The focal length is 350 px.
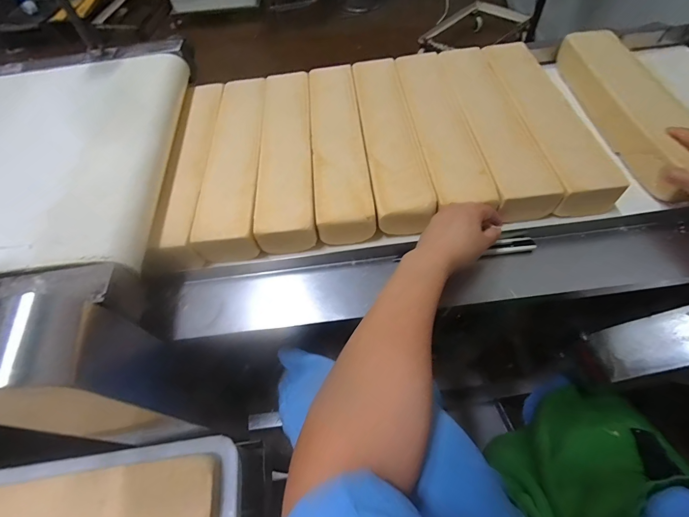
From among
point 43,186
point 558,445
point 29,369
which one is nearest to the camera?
point 29,369

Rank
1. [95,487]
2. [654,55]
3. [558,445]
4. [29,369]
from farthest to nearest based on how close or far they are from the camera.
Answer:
1. [654,55]
2. [558,445]
3. [95,487]
4. [29,369]

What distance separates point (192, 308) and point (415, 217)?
0.299m

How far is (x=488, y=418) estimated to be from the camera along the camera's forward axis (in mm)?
1075

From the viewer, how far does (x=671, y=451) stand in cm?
50.4

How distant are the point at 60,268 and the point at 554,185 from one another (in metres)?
0.562

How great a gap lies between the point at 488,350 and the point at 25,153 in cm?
122.9

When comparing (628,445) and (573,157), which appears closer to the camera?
(573,157)

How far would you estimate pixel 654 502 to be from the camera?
224 mm

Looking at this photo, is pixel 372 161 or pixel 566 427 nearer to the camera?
pixel 372 161

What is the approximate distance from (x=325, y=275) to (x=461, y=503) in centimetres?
28.0

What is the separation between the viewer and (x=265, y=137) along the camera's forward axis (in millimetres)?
531

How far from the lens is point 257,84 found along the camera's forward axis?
2.036ft

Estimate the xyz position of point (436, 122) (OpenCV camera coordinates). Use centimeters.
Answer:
(13.7, -20.2, 51.8)

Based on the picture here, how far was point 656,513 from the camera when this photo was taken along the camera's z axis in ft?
0.714

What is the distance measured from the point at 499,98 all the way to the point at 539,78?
0.079 meters

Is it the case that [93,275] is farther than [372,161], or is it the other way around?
[372,161]

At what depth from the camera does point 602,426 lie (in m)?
0.550

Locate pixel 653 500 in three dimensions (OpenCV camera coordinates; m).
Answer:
(0.200, 0.156, 0.226)

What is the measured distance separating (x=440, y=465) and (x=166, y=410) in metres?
0.288

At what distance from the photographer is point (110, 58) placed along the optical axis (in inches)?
23.97

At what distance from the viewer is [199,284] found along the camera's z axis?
17.60 inches

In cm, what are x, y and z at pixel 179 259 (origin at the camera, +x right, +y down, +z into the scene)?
(-20.1, 0.1, 42.6)
